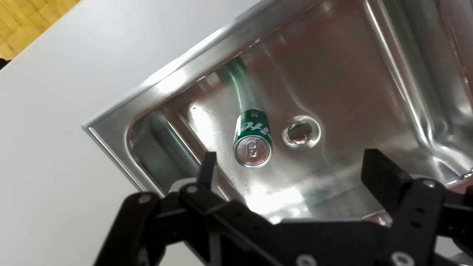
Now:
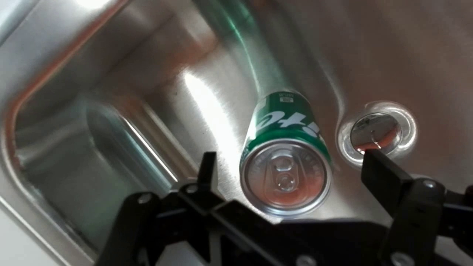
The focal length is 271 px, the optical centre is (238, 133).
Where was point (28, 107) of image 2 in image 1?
[138, 118]
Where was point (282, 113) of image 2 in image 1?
[252, 123]
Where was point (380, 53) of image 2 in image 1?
[301, 92]
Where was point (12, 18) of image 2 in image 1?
[146, 85]
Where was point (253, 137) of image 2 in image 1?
[239, 134]
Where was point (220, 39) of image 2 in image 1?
[222, 81]
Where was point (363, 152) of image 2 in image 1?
[294, 141]
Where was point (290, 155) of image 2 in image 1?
[255, 141]
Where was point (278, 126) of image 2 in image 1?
[250, 129]
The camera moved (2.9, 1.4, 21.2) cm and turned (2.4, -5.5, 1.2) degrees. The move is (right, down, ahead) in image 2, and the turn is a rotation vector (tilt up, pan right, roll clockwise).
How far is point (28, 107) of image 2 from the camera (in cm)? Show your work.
Match in image 1: (138, 118)
Lens distortion: small
Corrected for the turn = (138, 118) rotated by (-2.4, 5.5, -1.2) degrees = (167, 131)
Disparity in x = 167 - 28 = 139 px
Pixels from centre = 167 - 238 = -71 px
Depth = (focal length * move right - pixels from centre * move ahead) / disparity = (271 * 2.9 - (-71) * 21.2) / 139 = (785.9 - (-1505.2)) / 139 = 2291.1 / 139 = 16.5 cm
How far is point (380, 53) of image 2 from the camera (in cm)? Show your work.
Match in image 1: (301, 92)
Lens distortion: small
Corrected for the turn = (301, 92) rotated by (-2.4, 5.5, -1.2) degrees = (328, 101)
Disparity in x = 328 - 380 = -52 px
Pixels from centre = 328 - 238 = 90 px
Depth = (focal length * move right - pixels from centre * move ahead) / disparity = (271 * 2.9 - 90 * 21.2) / (-52) = (785.9 - 1908) / (-52) = -1122.1 / (-52) = 21.6 cm
